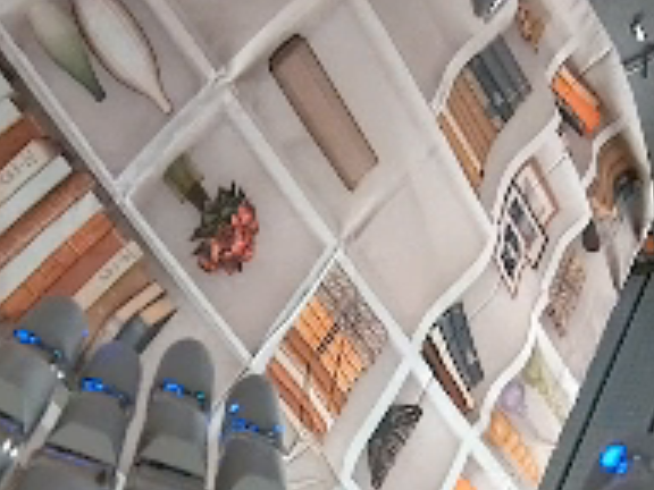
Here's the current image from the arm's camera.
the spot at (144, 59)-the spot at (516, 284) closer to camera ... spot at (144, 59)
far object the spot at (332, 399) vs the spot at (427, 294) ... spot at (427, 294)
est. distance the spot at (427, 294) to the spot at (144, 59) (millimeters) ... 411
camera depth of the spot at (468, 471) (millimeters) ... 918
the spot at (468, 471) to the spot at (516, 284) straight line (millimeters) ... 254
point-to-point distance the spot at (332, 399)–the spot at (328, 352) (millimeters) ... 48
lens-to-spot at (328, 352) distance (millimeters) ... 812
